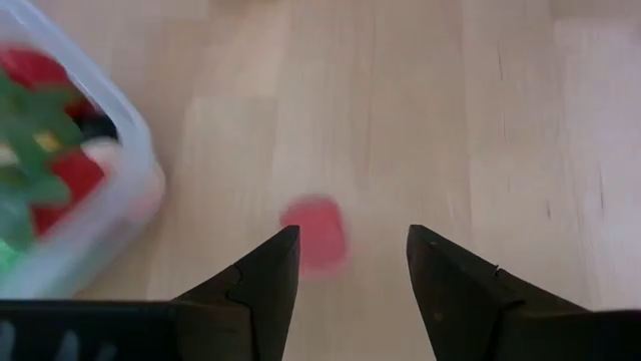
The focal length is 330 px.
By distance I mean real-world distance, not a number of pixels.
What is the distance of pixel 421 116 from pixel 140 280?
5.87 inches

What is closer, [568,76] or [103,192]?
[103,192]

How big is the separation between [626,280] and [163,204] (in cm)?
20.4

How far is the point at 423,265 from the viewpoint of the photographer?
3.47 inches

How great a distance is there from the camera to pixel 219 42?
17.5cm

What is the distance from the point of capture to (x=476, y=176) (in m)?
0.149

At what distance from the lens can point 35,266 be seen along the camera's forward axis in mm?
96

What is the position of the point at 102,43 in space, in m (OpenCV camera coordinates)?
(-0.122, -0.077, 0.177)

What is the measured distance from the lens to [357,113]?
160mm

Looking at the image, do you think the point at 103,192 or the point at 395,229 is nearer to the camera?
the point at 103,192

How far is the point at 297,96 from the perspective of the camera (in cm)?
16.4

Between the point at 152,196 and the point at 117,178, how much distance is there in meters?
0.029

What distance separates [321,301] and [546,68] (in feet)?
0.525

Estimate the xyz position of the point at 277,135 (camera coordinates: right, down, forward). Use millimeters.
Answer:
(-22, -23, 158)

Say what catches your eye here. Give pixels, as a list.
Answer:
- clear tupperware (119, 186)

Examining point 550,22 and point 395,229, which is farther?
point 550,22

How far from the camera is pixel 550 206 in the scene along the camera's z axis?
0.144m

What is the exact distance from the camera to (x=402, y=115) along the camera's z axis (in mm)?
159
